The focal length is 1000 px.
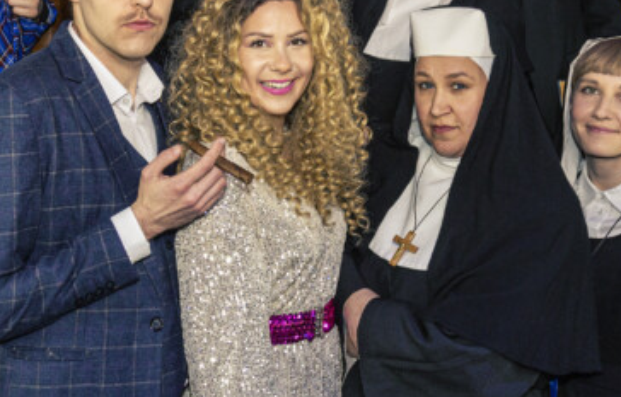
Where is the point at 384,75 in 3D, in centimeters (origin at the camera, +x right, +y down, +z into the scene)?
(22, -38, 307)

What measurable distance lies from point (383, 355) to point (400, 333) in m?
0.07

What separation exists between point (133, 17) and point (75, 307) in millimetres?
622

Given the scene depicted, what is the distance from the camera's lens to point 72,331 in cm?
203

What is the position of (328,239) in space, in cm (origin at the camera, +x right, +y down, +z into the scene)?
(4, 9, 228)

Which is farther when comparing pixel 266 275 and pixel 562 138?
pixel 562 138

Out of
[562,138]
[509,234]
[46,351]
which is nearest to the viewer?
[46,351]

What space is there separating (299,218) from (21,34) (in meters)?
1.20

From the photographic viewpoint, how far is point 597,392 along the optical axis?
264 cm

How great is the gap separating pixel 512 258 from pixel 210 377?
795 mm

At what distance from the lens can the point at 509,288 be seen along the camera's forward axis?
2.38 metres

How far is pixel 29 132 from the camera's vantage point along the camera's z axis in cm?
197

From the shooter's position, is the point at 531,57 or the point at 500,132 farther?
the point at 531,57

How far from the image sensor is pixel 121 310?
206 cm

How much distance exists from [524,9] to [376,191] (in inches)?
42.3

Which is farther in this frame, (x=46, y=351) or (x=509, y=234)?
(x=509, y=234)

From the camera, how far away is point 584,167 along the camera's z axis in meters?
2.74

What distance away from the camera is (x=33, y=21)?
2875 mm

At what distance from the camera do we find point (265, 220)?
7.03ft

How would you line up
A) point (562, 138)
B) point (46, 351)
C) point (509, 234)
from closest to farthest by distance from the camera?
point (46, 351)
point (509, 234)
point (562, 138)

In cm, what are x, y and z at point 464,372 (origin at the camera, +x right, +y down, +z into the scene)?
(36, 41, 240)

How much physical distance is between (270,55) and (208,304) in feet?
1.88

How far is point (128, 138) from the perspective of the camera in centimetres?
217
